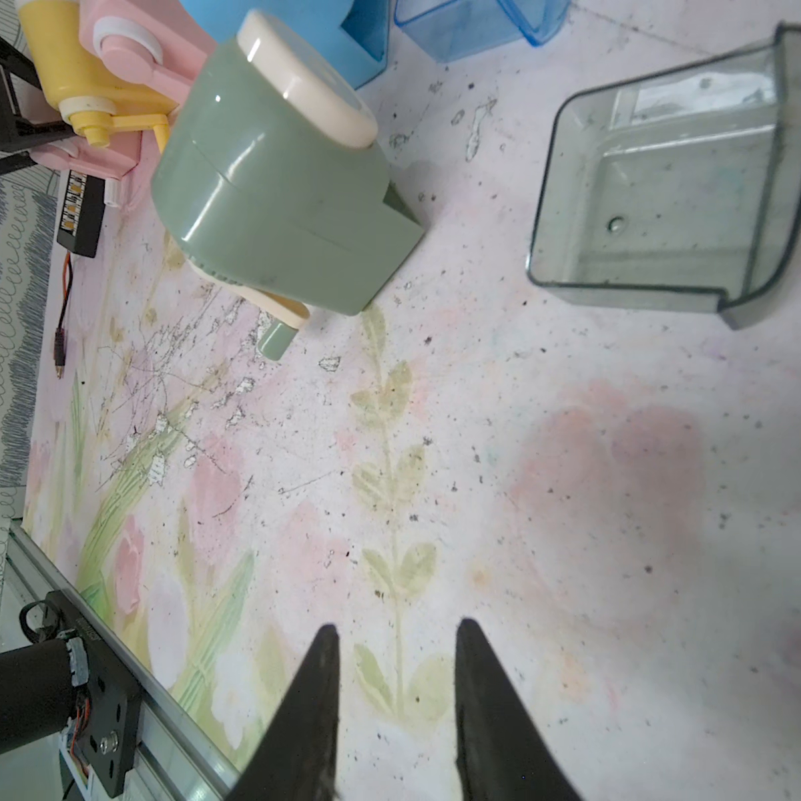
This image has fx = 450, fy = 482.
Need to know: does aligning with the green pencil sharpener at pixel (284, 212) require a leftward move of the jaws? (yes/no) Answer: Yes
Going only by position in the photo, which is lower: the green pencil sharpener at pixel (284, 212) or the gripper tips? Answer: The gripper tips
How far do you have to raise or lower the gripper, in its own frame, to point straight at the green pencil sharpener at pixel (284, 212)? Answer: Up 0.072 metres
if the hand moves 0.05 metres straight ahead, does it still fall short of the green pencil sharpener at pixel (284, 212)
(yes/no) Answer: Yes
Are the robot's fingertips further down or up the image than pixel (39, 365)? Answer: Down
